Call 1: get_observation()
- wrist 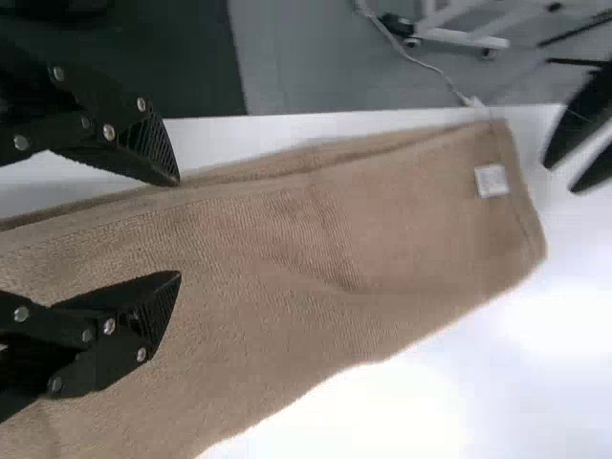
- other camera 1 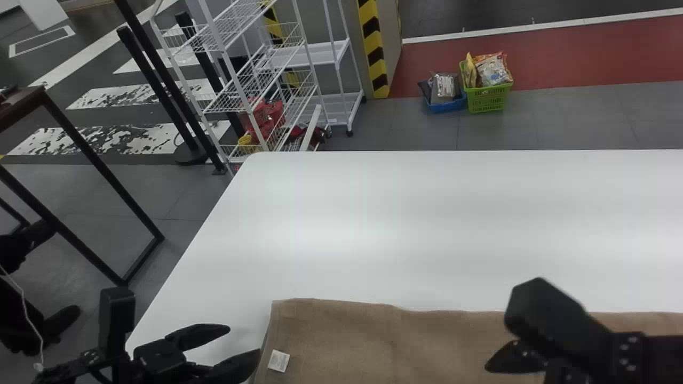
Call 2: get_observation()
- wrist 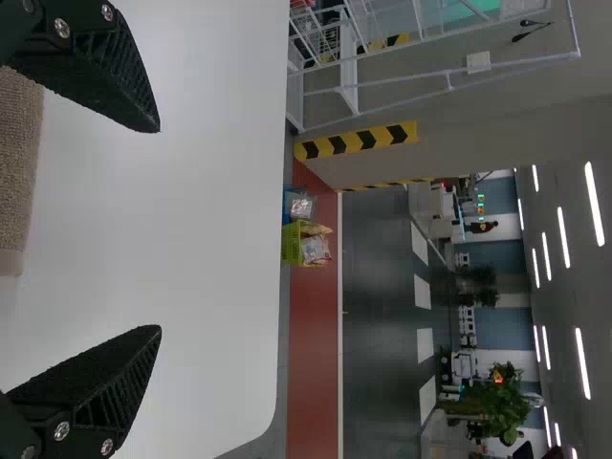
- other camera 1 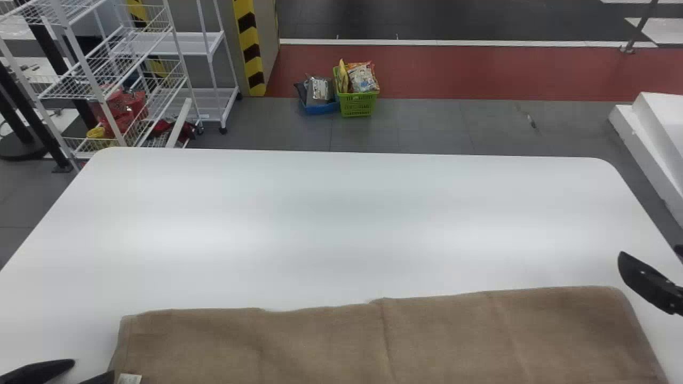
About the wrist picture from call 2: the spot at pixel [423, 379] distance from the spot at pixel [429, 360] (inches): 35.9
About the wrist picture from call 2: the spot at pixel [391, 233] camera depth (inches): 207.4
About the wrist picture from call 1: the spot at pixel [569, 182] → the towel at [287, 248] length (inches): 14.9
